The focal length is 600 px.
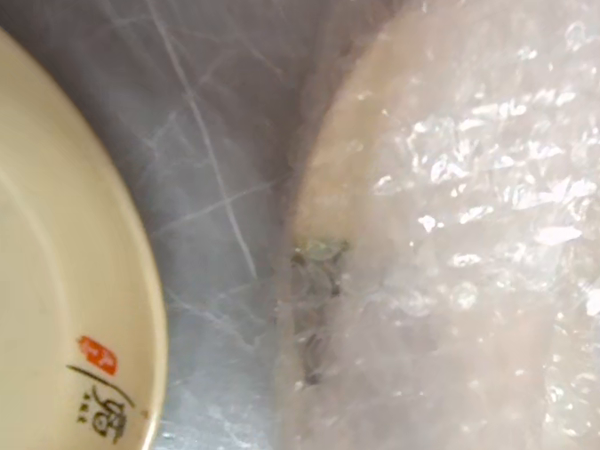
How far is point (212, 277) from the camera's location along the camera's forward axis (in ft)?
0.54

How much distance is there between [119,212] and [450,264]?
70 millimetres

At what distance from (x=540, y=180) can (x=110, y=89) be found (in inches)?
3.87

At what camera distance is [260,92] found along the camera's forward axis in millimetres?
158

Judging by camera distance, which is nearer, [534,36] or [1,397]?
[534,36]

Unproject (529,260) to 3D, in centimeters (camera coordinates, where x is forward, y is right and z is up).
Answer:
(13.1, 5.2, -0.7)

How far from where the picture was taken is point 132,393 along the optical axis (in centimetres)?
15.4

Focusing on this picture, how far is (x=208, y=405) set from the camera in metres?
0.17

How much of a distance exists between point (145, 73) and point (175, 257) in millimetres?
40

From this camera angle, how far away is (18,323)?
0.16 meters

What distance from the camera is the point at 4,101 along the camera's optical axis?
0.15 metres

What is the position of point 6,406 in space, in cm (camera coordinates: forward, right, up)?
(16.5, -6.6, -4.2)

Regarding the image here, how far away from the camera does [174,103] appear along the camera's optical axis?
0.16 meters

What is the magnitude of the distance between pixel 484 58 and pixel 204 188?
7.3 cm

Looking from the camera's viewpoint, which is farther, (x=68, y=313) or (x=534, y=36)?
(x=68, y=313)

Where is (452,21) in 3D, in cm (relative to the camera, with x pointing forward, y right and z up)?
(13.3, 3.3, 4.1)

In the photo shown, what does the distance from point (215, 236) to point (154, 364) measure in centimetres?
3.3

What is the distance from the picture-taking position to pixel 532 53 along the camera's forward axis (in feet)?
0.41

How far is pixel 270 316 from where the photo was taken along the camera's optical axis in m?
0.17
